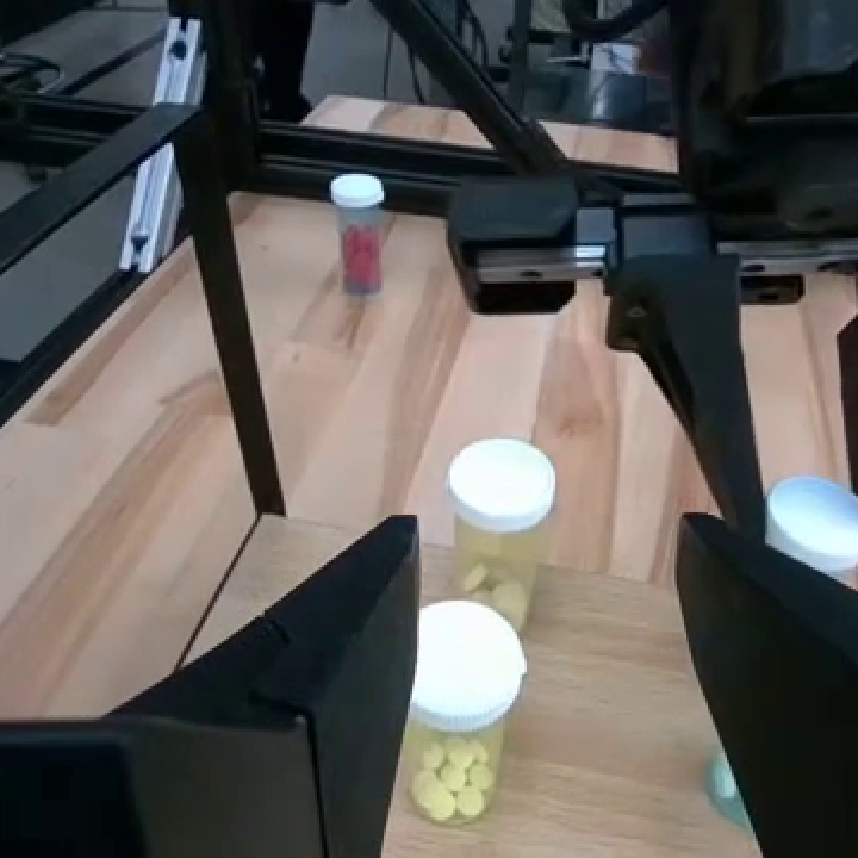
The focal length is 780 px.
**Before grasping the white cap at pixel (468, 668), what lateral and vertical alignment move is needed, in mm? Return JSON. Use signs: + is left and up.**
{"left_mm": 15, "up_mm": -43}

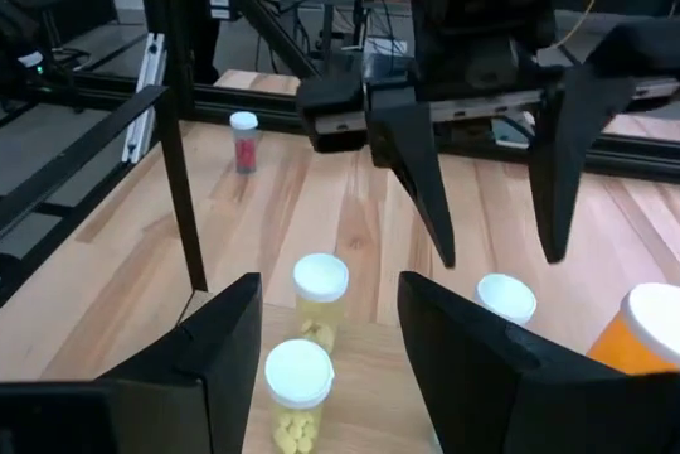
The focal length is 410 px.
**Before grasping the white cap at pixel (299, 371), what lateral and vertical alignment move is needed, in mm? Return JSON. Positive means left and up.**
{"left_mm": 11, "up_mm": -52}

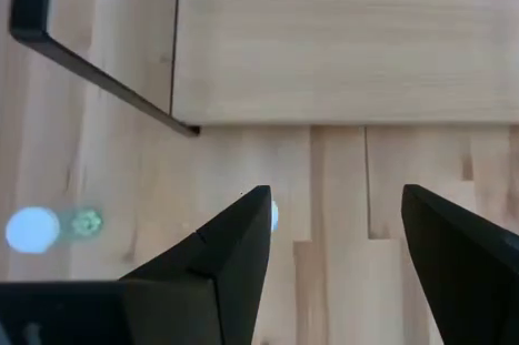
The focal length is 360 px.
**Before grasping the white cap at pixel (32, 229), what lateral and vertical alignment move is needed, in mm? Return JSON. Use signs: + is left and up.**
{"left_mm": 173, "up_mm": -66}

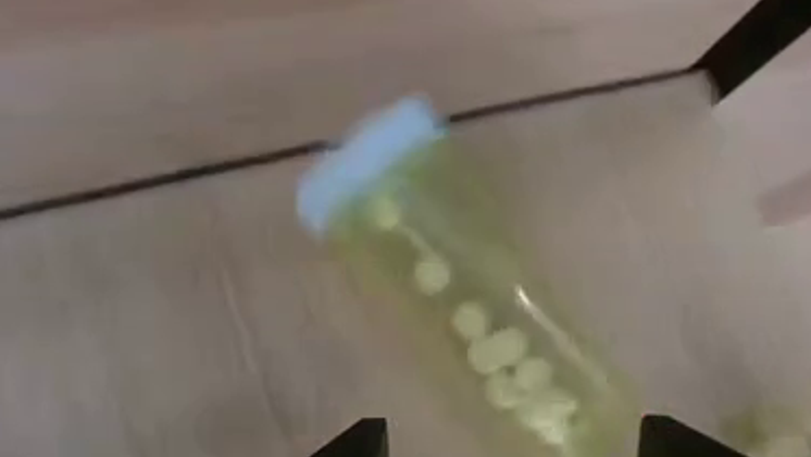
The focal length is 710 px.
**Before grasping the yellow-green medicine bottle at pixel (403, 210), what lateral and vertical alignment move is needed, in mm? Return JSON. Use signs: + is left and up.**
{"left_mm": 21, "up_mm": 32}

